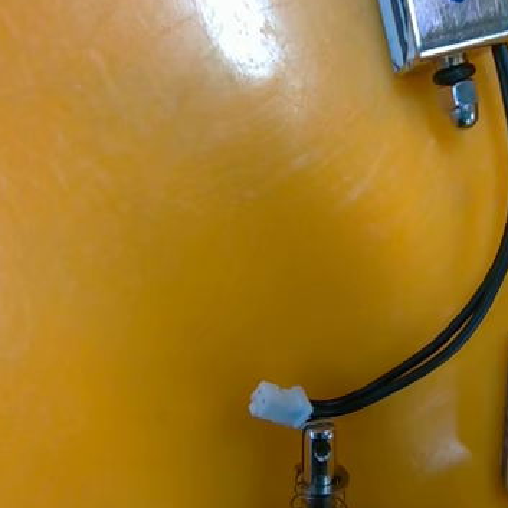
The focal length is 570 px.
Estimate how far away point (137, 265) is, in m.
0.09
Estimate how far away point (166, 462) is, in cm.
10.0
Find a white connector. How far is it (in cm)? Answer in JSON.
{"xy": [279, 403], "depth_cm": 9.6}
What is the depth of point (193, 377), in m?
0.10
